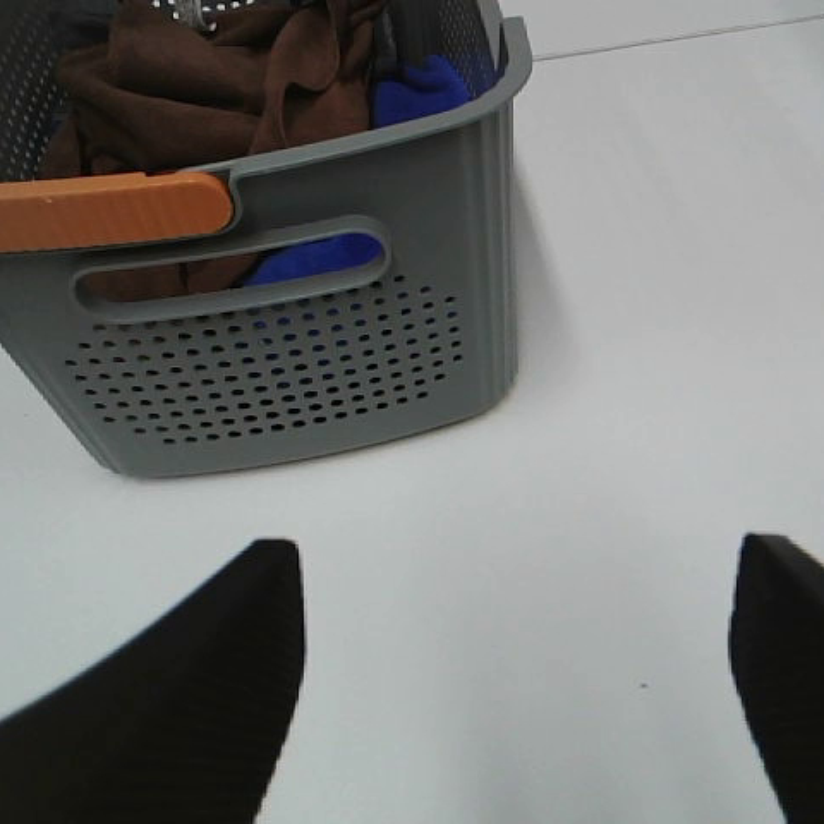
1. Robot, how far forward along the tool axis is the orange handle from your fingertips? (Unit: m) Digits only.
0.192
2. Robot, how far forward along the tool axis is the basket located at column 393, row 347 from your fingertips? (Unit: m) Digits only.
0.268
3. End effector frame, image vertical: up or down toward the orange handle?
up
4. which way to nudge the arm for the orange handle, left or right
left
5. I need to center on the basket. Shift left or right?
left
